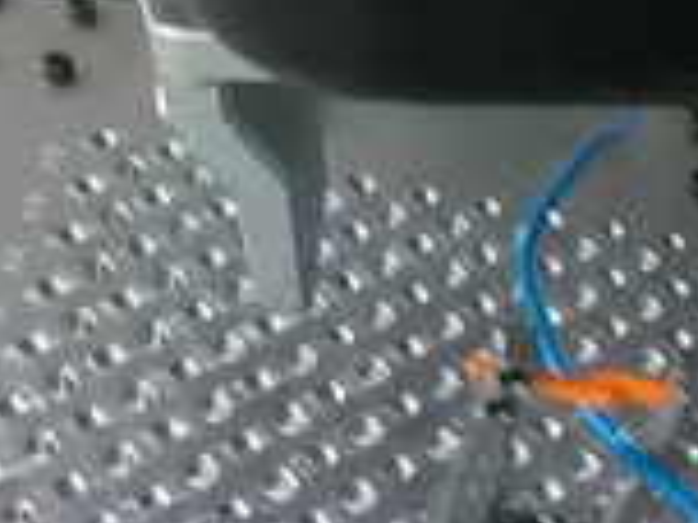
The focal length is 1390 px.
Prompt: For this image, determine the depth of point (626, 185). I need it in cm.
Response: 45.0 cm, roughly.

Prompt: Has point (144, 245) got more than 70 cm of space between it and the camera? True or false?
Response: False

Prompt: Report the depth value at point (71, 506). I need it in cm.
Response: Maybe 35.0 cm.

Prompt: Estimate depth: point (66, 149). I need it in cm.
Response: It's 42.7 cm away.

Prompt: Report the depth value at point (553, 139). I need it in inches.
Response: Around 18.1 in.

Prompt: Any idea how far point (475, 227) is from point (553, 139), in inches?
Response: About 2.0 in, straight-line.

